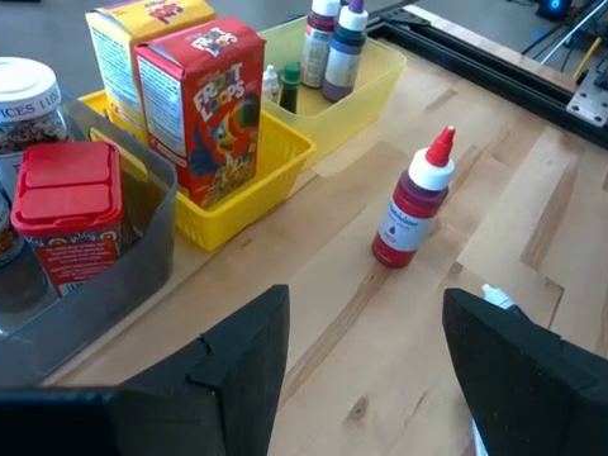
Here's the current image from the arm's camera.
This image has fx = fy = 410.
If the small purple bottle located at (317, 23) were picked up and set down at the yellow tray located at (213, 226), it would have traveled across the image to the left.
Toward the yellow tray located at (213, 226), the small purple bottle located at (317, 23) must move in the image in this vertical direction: down.
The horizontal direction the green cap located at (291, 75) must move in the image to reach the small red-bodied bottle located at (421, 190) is right.
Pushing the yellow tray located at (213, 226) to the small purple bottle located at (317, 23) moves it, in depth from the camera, farther
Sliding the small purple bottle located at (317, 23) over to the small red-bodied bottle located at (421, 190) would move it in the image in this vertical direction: down.
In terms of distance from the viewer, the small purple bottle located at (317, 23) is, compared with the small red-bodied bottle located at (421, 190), farther.
